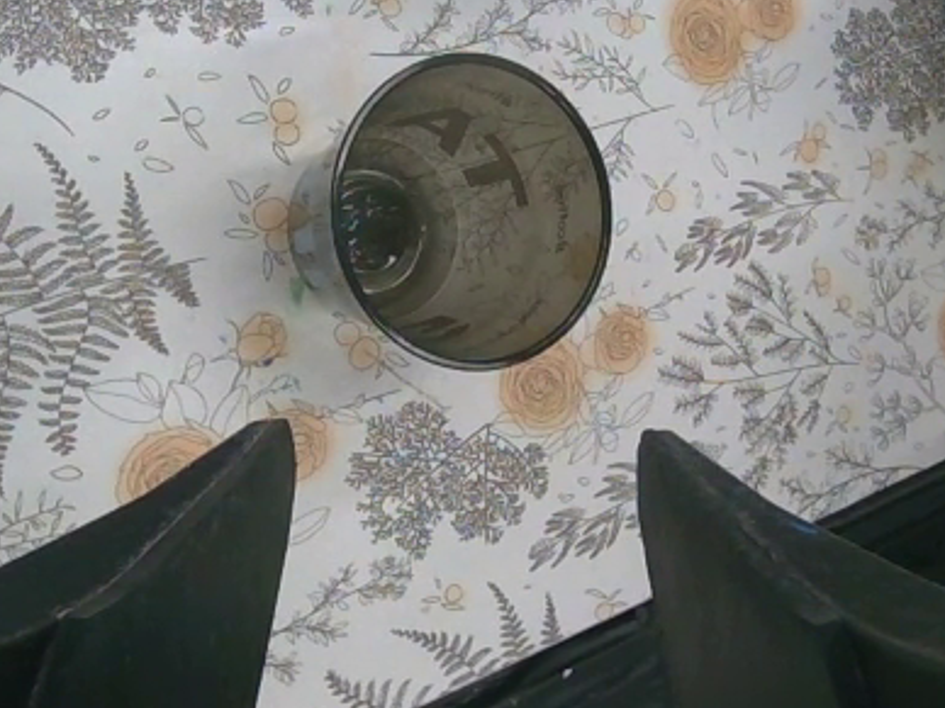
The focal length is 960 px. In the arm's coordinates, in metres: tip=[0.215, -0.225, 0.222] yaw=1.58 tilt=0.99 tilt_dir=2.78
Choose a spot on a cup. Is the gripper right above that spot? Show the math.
Cup: at (454, 217)
Where the gripper would land: (183, 394)
Offset right in the picture: about 0.092 m
Offset up in the picture: about 0.064 m
Picture right, in the arm's axes = (cos(yaw), sin(yaw)) = (cos(1.58), sin(1.58)) = (-0.009, 1.000)
Picture up, in the arm's axes = (-sin(yaw), cos(yaw)) = (-1.000, -0.009)
Move = offset right * picture right + offset up * picture up = 0.092 * (-0.009, 1.000) + 0.064 * (-1.000, -0.009) = (-0.065, 0.091) m
New position = tip + move = (0.215, -0.225) + (-0.065, 0.091) = (0.150, -0.134) m
Length of the move = sqrt((-0.065)^2 + 0.091^2) = 0.112 m
Lined up (within 0.02 m)? 0.112 >= 0.02, so no
